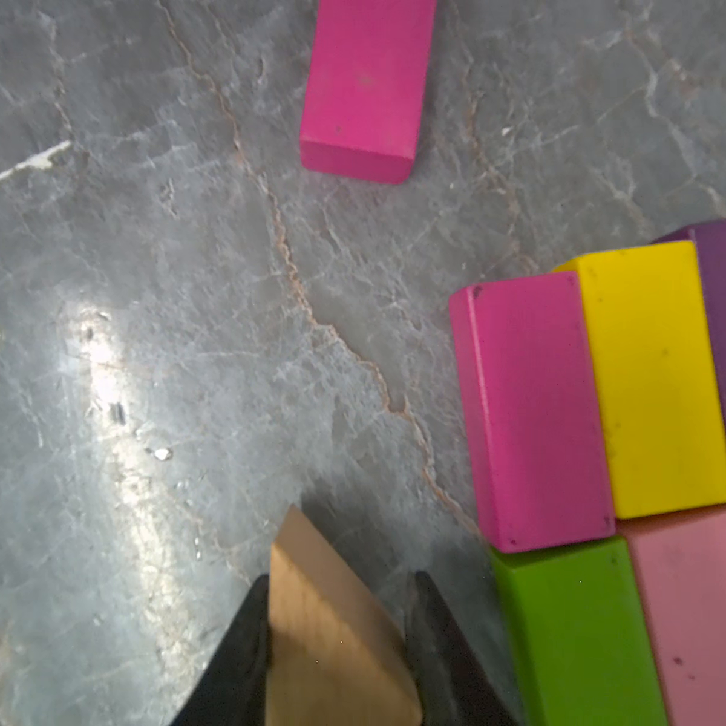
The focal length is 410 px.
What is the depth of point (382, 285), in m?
0.112
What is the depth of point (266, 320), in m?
0.110
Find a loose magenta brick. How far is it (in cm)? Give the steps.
Pixel: (362, 88)
Endpoints: (308, 77), (424, 94)
Apparent size = √((424 - 308)² + (94 - 77)²) = 117 px
Actual size ≈ 2.8 cm
Distance = focal length × actual size / apparent size = 410 × 2.8 / 117 = 9.8 cm
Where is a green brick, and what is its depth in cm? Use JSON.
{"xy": [575, 628], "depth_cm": 9.5}
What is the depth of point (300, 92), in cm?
11.3
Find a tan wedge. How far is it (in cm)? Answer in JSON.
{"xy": [330, 635], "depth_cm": 7.6}
